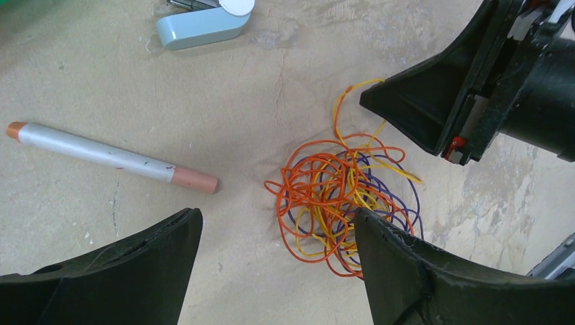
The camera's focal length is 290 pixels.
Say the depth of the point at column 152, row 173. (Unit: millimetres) 194
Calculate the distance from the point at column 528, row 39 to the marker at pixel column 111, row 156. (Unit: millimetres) 238
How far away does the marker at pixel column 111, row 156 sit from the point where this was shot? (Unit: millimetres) 187
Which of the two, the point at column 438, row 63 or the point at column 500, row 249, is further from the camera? point at column 500, row 249
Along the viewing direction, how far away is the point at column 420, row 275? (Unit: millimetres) 75
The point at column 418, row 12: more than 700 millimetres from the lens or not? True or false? false
